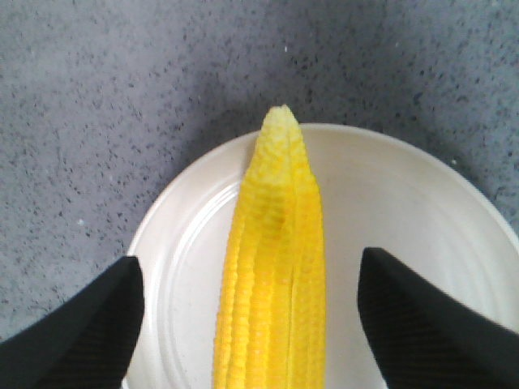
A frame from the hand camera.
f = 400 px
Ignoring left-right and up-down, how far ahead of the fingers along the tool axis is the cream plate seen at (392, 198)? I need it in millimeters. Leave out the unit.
71
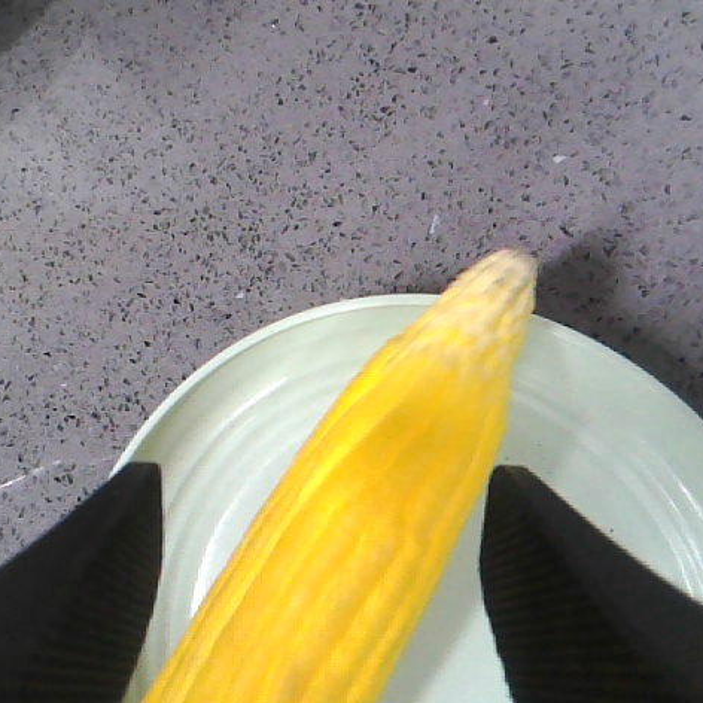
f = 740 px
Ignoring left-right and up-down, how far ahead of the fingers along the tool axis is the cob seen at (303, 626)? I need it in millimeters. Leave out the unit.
22
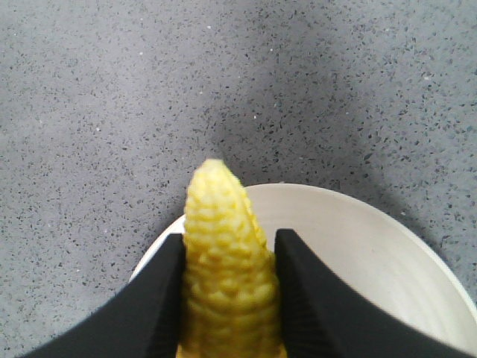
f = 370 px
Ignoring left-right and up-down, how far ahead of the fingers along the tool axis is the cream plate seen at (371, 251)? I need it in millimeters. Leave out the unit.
62
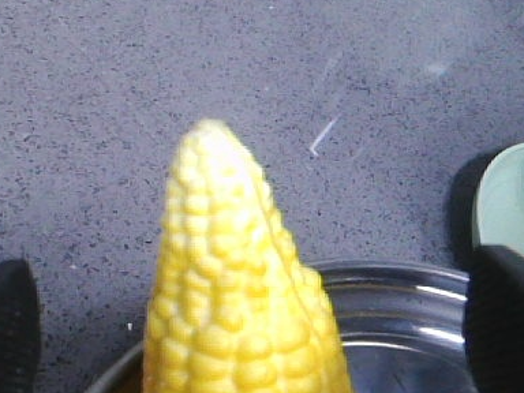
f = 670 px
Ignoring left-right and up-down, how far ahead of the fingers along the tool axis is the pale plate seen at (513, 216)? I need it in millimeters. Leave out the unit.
268
